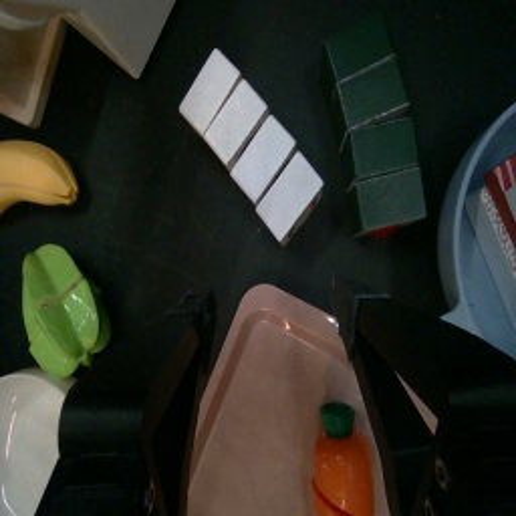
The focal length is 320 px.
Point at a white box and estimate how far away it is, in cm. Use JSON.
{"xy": [299, 188], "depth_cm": 18.0}
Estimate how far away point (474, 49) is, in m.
0.200
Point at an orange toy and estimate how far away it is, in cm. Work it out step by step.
Location: (343, 478)
Opposite edges: (315, 459), (367, 459)
Size in pixels = 367 - 315 = 52 px
Real size ≈ 2.9 cm
Depth = focal length · real size / size in pixels = 320 · 2.9 / 52 = 17.8 cm
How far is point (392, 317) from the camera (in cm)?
10.1
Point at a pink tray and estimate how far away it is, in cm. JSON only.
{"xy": [283, 357], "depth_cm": 21.2}
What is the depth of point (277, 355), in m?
0.213
